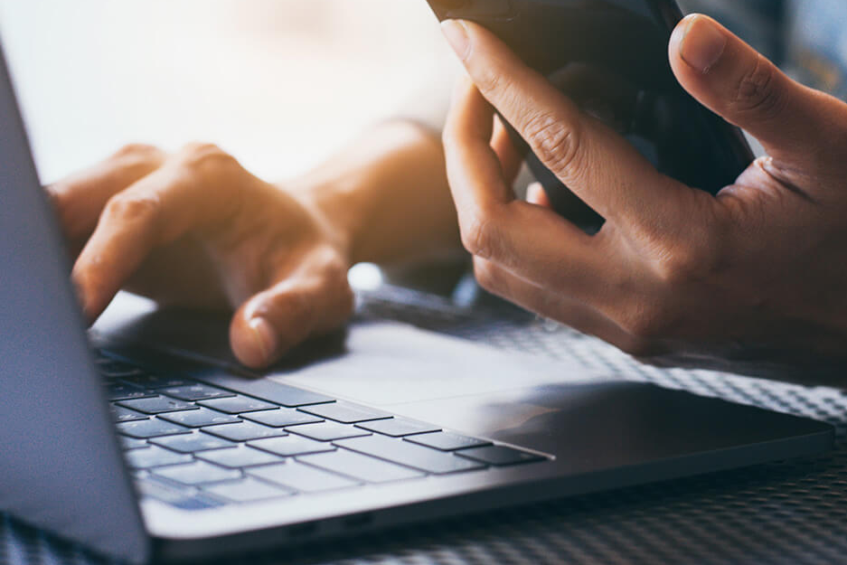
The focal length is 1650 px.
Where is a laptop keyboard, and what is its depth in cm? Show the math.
Pixel: (274, 440)
Opposite edges: (116, 425), (548, 458)
Apparent size = √((548 - 116)² + (458 - 425)²) = 433 px
Real size ≈ 12.8 cm
Distance = focal length × real size / apparent size = 1650 × 12.8 / 433 = 48.8 cm
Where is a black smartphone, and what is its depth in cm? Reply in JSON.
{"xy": [576, 27], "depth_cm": 55.5}
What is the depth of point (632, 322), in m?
0.578
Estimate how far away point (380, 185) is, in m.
0.799
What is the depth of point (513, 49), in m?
0.588
